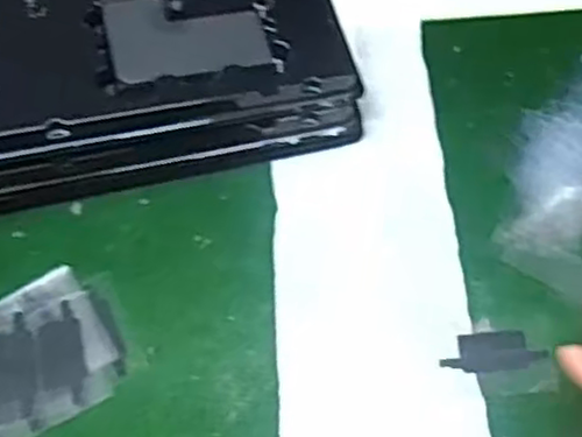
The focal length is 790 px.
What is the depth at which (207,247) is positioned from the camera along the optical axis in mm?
401

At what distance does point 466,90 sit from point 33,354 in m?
0.258

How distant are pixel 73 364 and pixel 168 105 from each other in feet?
0.425

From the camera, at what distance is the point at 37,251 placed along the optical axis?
1.349ft

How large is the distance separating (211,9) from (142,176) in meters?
0.098

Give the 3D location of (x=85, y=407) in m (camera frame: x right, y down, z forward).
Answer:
(-0.090, 0.084, 0.368)

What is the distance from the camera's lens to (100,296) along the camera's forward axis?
39.5cm

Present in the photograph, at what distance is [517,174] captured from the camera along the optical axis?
40.4cm

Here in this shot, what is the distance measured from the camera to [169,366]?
1.224 ft

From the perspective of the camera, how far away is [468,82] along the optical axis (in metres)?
0.435

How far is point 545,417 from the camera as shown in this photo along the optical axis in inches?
13.67

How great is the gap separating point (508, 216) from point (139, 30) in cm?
21.2

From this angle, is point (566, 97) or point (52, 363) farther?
point (566, 97)

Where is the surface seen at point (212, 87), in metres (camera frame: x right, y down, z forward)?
(-0.038, -0.065, 0.402)

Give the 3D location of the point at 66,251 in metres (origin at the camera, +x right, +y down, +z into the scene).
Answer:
(-0.109, 0.016, 0.411)

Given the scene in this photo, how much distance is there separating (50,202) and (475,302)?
0.723ft

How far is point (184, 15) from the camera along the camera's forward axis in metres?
0.427

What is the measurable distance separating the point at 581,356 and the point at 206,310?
175 millimetres

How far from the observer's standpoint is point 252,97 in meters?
0.405
